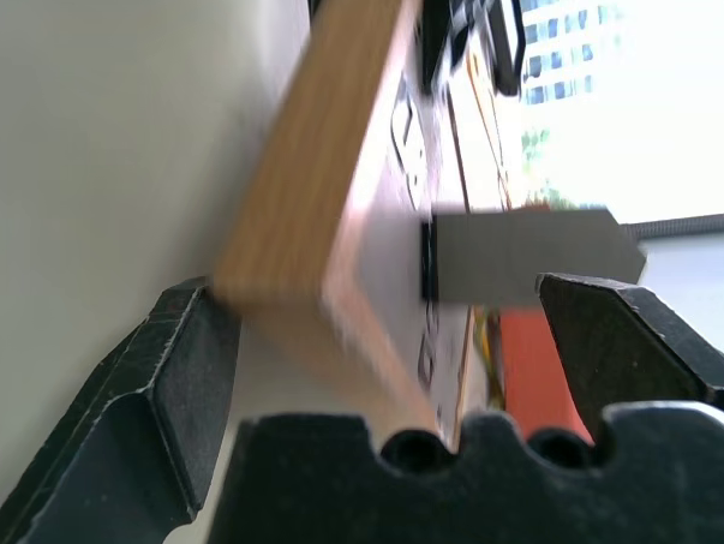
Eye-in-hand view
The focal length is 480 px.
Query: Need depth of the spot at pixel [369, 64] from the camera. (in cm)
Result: 10.4 cm
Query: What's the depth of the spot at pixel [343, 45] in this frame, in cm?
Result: 11.1 cm
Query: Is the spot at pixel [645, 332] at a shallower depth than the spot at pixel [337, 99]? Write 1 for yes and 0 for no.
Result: 1
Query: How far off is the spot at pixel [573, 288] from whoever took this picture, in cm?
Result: 9.1 cm
